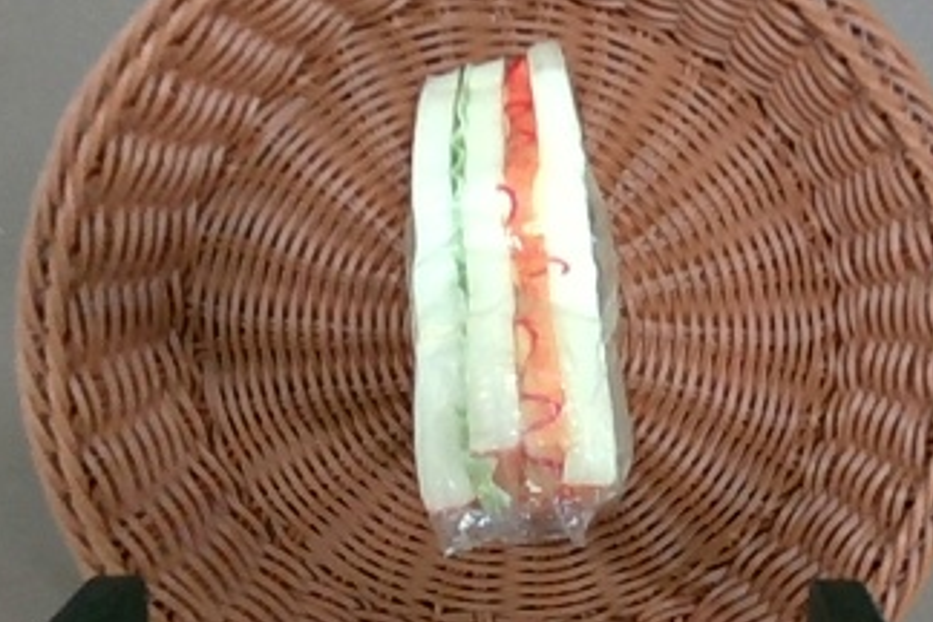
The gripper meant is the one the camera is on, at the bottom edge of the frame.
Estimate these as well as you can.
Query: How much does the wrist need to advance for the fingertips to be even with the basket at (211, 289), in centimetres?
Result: about 21.3 centimetres
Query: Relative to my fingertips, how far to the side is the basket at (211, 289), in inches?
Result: left by 4.2 inches
